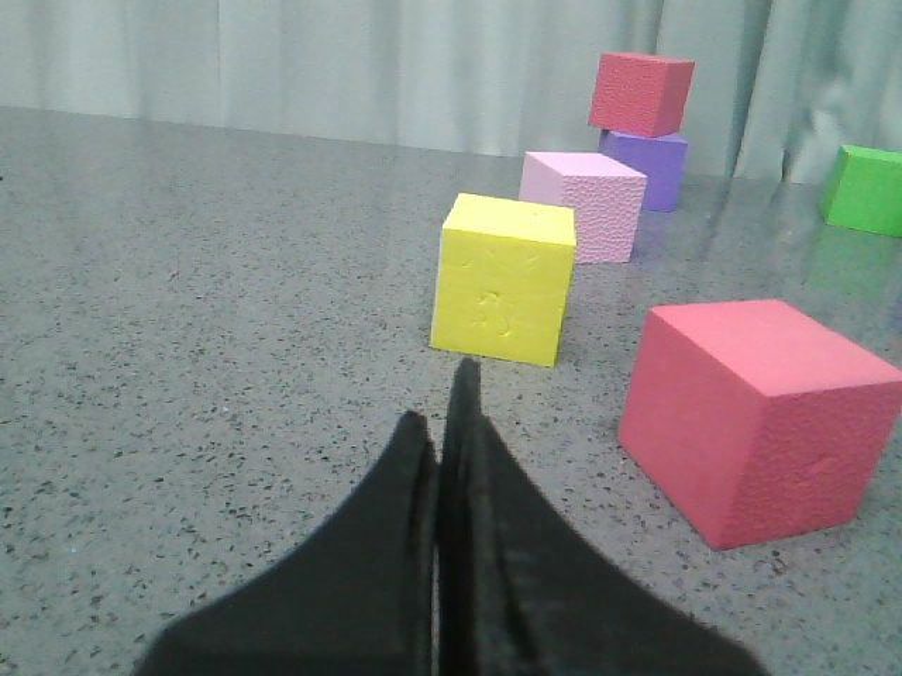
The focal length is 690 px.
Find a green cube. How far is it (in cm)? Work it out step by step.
Position in the image: (863, 193)
Endpoints: (860, 229), (872, 149)
Span in the image = √((872 - 860)² + (229 - 149)²) = 81 px
Real span ≈ 6.7 cm
Distance from the camera = focal length · real span / span in the image = 690 · 6.7 / 81 = 57.1 cm
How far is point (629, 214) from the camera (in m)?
0.454
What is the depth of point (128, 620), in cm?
18.0
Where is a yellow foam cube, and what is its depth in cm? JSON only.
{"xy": [509, 249], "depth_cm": 30.5}
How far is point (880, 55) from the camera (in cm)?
70.8
